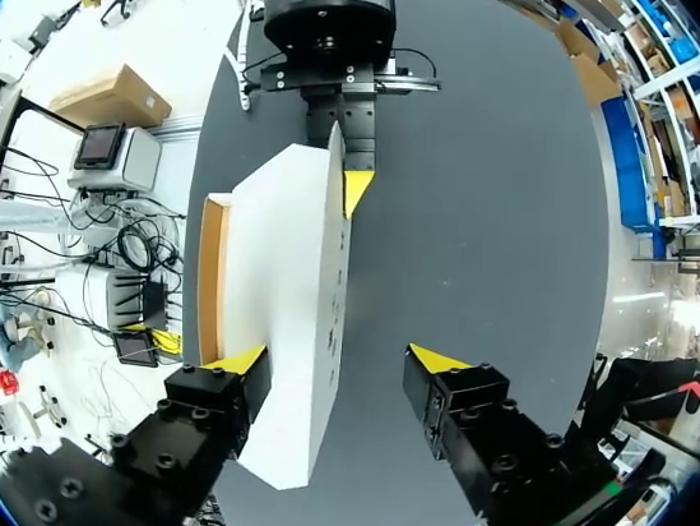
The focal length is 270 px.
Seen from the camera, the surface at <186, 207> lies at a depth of 90.6 cm.
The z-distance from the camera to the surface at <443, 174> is 30.1 cm.
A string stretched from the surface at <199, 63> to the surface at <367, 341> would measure 154.6 cm.
